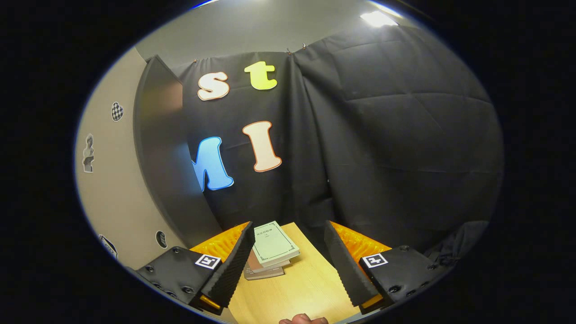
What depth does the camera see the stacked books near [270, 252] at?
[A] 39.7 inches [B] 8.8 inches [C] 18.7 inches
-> C
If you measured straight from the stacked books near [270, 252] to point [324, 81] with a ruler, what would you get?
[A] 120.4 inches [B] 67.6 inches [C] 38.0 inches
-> C
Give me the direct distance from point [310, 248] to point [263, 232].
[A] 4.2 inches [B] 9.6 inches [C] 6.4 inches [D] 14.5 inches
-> B
